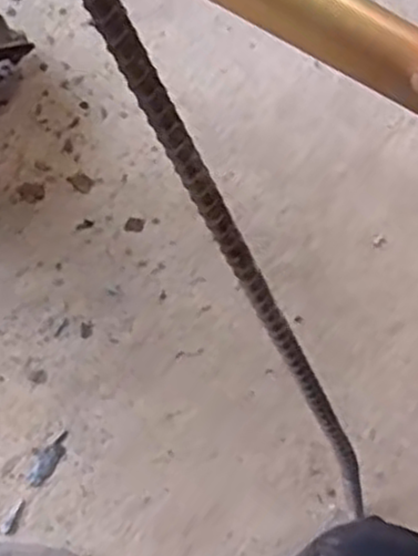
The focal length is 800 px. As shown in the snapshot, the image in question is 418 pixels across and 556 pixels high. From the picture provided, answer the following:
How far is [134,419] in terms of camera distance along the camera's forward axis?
0.792 metres

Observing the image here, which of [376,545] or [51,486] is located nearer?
[376,545]

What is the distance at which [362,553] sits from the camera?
35.9 centimetres

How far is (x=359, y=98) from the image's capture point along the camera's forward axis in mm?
941

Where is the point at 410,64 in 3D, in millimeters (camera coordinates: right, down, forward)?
(70, -74, 270)

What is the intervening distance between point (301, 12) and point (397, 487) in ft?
1.938

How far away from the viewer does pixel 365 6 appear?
10.56 inches

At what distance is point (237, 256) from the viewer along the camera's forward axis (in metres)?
0.455

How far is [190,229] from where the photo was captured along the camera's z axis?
0.882m

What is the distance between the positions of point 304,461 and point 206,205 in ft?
1.399

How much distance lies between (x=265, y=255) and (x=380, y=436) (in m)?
0.225

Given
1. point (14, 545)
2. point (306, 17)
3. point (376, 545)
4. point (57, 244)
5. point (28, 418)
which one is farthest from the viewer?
point (57, 244)

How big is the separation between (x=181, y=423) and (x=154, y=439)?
3.0cm

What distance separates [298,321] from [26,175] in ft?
1.157

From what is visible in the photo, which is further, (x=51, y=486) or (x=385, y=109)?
(x=385, y=109)

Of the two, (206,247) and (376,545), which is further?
(206,247)

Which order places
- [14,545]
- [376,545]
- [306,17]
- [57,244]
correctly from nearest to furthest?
[306,17], [376,545], [14,545], [57,244]

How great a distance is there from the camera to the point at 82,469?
77.5cm

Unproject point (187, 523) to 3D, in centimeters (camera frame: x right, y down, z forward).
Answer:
(-1.9, 22.8, 75.0)

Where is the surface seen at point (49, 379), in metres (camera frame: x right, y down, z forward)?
(-0.160, 0.102, 0.813)

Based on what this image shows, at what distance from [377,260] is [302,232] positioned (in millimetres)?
90

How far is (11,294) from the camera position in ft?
2.798

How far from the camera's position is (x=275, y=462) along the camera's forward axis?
0.772 m
